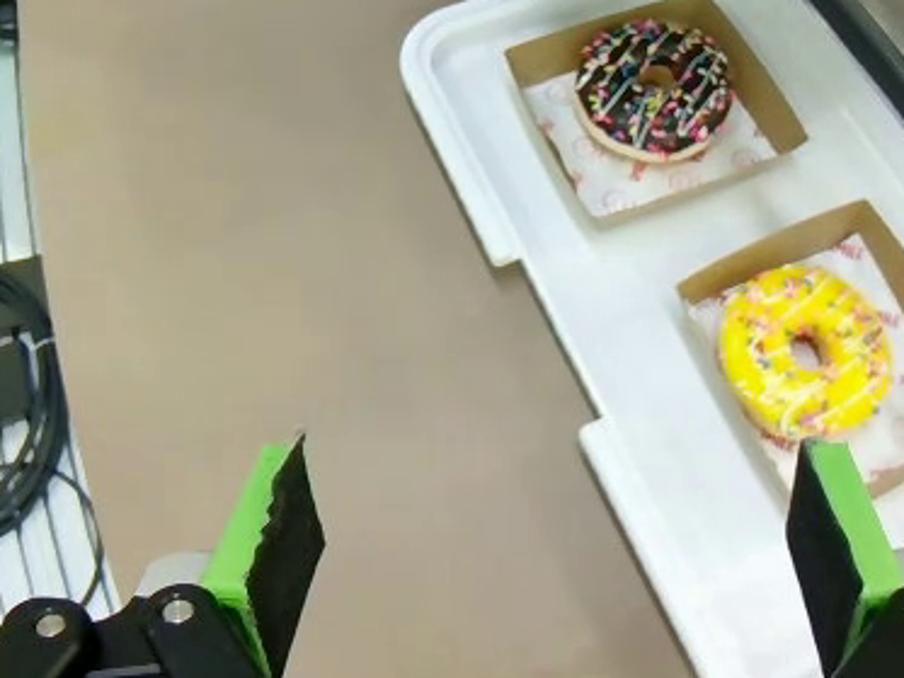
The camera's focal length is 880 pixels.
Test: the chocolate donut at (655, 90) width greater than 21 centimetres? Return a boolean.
False
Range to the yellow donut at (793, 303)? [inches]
Its depth is about 17.1 inches.
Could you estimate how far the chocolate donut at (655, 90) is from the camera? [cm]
50.4 centimetres.
